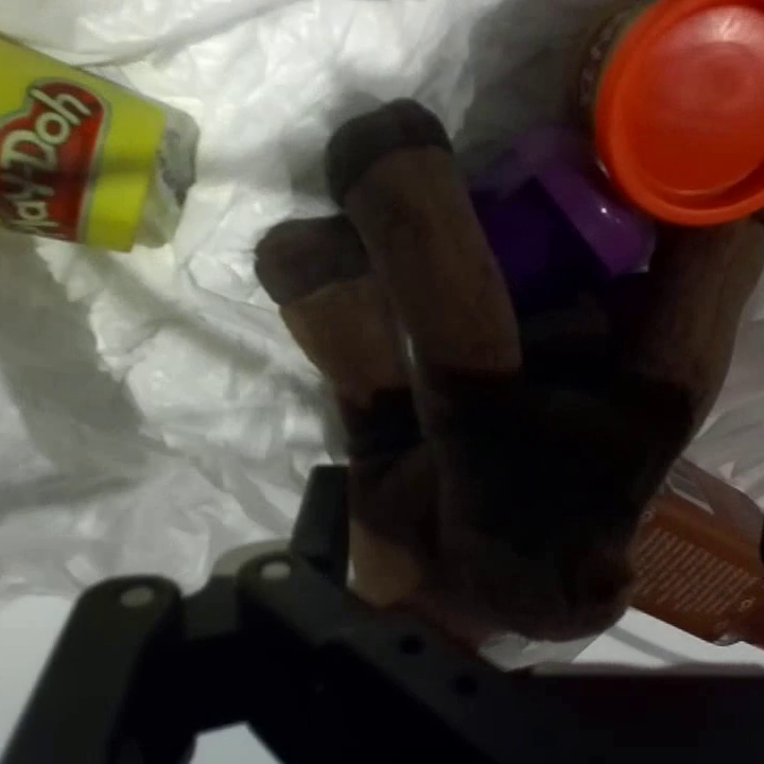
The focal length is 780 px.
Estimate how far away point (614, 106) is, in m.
0.161
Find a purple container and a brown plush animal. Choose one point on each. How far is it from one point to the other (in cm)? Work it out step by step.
Purple container: at (572, 240), depth ≈ 18.7 cm
Brown plush animal: at (524, 422), depth ≈ 17.0 cm
Offset in the image plane ≈ 4.5 cm
Depth offset = 18.7 − 17.0 = 1.7 cm
Distance = √(offset in the image plane² + depth offset²) = √(4.5² + 1.7²) = 4.8 cm
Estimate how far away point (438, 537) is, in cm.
17.8
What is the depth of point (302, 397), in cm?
24.3
